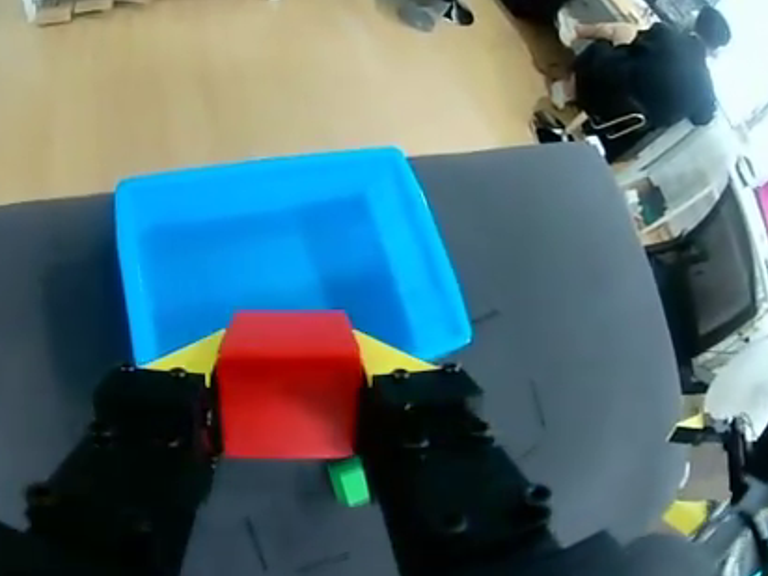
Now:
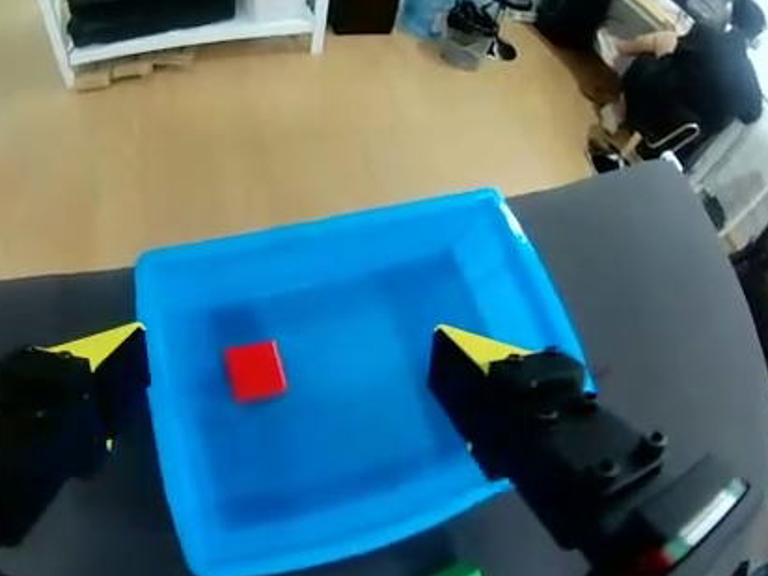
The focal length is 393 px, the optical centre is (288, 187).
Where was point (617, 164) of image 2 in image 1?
[560, 138]
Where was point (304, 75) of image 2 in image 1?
[261, 19]
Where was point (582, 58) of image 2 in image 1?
[540, 33]
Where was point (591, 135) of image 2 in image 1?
[539, 107]
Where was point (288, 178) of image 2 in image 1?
[236, 118]
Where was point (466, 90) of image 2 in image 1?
[419, 49]
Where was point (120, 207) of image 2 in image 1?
[75, 140]
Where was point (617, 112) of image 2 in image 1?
[567, 90]
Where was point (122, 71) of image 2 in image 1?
[83, 6]
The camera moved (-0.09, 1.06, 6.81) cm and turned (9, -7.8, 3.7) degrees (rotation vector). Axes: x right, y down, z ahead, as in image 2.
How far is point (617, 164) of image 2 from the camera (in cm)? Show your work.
Match in image 1: (560, 138)
Lens distortion: too large to triangulate
Estimated depth ≈ 143.7 cm
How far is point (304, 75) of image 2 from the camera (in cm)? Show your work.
Match in image 1: (261, 19)
Lens distortion: too large to triangulate
Estimated depth ≈ 159.0 cm
